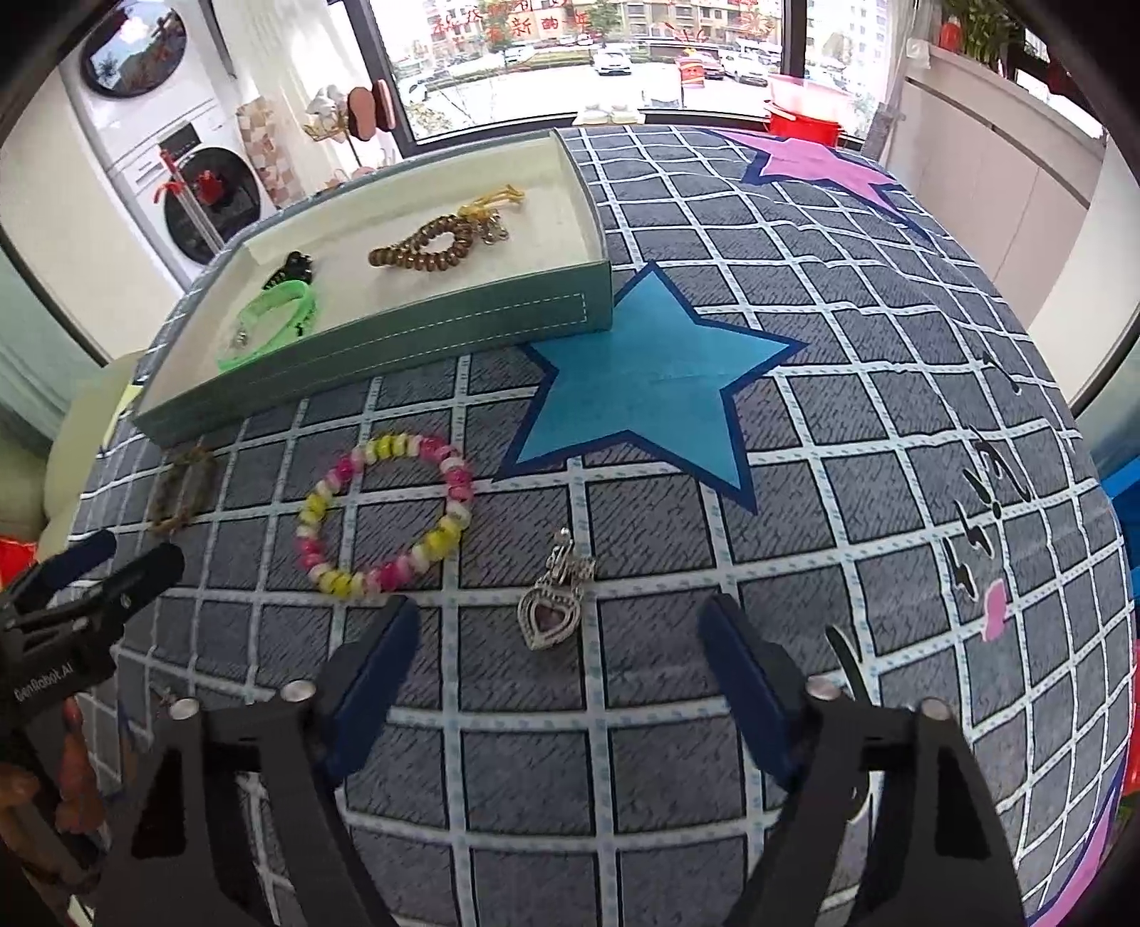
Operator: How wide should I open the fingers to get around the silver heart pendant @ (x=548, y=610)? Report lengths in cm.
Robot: approx. 1.9 centimetres
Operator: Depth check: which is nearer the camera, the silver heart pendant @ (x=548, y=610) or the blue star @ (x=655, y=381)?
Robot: the silver heart pendant
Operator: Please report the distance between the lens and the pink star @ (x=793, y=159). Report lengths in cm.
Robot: approx. 26.3 centimetres
